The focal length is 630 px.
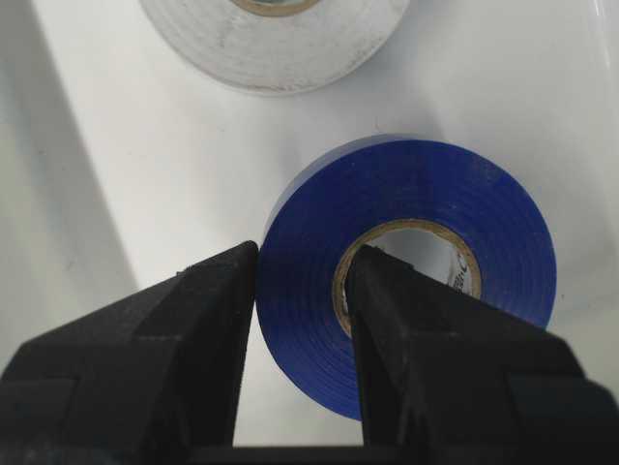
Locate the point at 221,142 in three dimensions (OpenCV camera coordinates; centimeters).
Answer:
(-2.5, -3.0, 18.6)

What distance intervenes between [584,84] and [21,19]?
0.167 meters

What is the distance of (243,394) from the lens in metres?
0.201

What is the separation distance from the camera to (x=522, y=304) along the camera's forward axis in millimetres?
147

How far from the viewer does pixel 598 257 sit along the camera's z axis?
20.3 centimetres

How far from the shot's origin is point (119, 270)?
190mm

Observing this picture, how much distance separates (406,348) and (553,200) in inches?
4.94

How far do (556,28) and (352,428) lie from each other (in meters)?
0.140

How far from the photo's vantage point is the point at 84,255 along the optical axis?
188mm

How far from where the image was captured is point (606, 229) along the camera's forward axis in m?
0.202

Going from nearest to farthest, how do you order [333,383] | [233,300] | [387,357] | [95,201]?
[387,357], [233,300], [333,383], [95,201]

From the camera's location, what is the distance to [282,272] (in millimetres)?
142

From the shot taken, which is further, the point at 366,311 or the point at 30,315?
the point at 30,315

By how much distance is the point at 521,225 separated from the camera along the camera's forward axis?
142 mm

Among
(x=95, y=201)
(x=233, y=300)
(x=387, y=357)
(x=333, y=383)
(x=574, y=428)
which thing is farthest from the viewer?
(x=95, y=201)

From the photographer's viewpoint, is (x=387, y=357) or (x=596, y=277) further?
(x=596, y=277)

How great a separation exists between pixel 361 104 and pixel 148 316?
11.0 cm

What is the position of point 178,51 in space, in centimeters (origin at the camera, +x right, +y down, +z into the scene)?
(-3.3, -4.9, 16.2)

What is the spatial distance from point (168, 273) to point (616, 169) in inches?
5.68

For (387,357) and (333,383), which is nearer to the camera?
(387,357)

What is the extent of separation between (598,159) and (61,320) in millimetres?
171

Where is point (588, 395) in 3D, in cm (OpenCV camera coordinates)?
(3.5, 1.9, 7.7)

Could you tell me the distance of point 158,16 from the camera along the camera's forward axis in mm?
160
